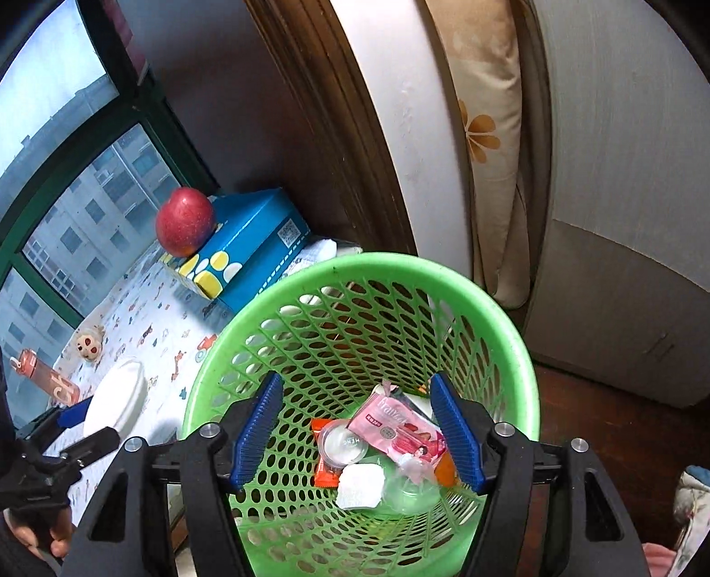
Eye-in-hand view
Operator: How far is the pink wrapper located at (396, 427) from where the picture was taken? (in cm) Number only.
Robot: 29.9
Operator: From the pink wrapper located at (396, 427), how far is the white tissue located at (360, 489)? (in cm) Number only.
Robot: 8.8
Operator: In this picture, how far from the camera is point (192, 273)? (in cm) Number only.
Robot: 28.0
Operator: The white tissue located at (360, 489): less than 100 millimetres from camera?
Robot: No.
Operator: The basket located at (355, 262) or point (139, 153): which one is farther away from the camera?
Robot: point (139, 153)
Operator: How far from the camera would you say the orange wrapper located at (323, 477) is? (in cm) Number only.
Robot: 29.1
